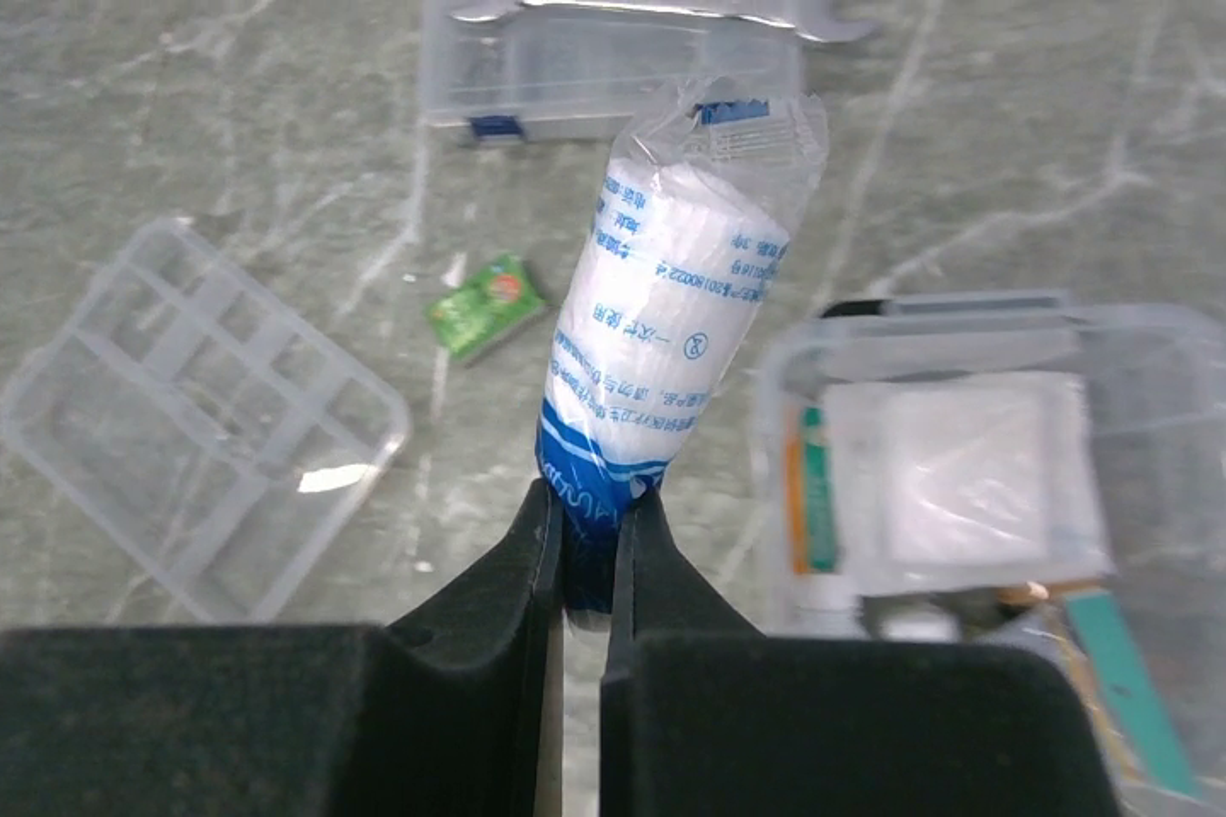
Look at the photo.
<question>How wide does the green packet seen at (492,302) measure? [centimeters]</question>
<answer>3.5 cm</answer>
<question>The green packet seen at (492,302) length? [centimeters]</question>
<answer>5.9 cm</answer>
